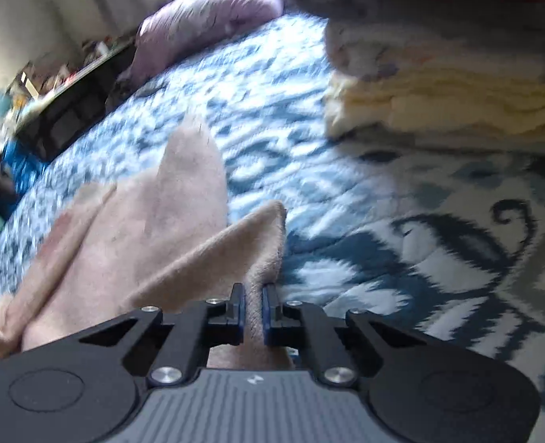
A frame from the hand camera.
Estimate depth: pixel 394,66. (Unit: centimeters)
Around 20.0 cm.

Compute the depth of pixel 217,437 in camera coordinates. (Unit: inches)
Around 1.6 in.

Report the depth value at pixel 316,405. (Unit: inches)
Around 1.9 in.

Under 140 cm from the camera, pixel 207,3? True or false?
True.

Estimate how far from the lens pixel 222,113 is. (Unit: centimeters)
Around 41.5 cm.

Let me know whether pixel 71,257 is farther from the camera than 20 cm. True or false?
True.

